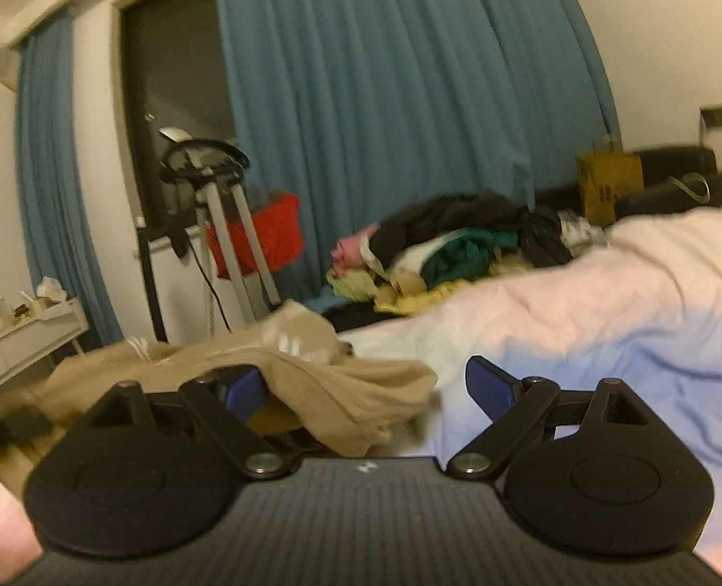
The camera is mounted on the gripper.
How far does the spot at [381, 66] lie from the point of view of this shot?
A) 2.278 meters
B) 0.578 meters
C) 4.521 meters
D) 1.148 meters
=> D) 1.148 meters
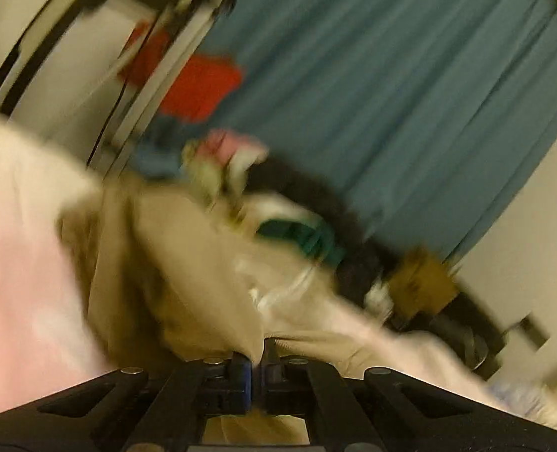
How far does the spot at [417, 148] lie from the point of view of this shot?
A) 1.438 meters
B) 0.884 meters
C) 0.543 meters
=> A) 1.438 meters
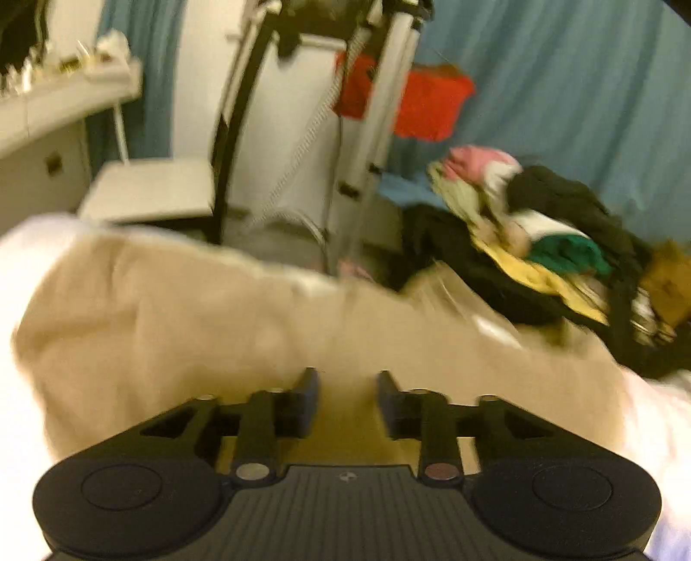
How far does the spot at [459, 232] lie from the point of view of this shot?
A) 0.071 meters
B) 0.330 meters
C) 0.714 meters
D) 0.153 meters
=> C) 0.714 meters
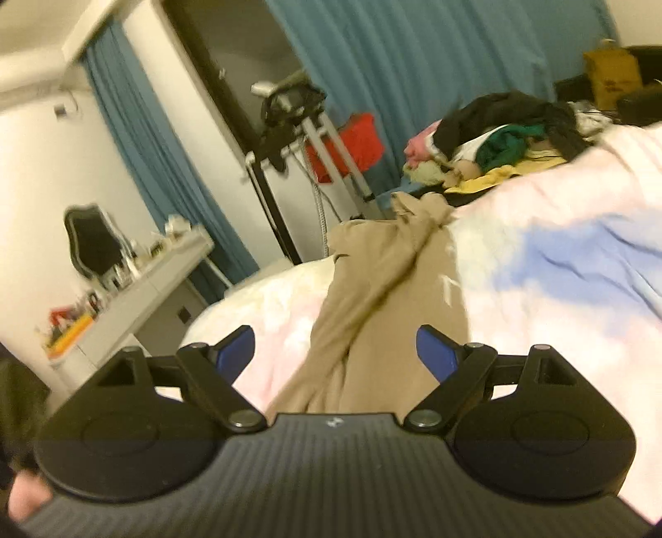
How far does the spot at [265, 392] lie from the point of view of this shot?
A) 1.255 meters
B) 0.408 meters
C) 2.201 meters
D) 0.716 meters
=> B) 0.408 meters
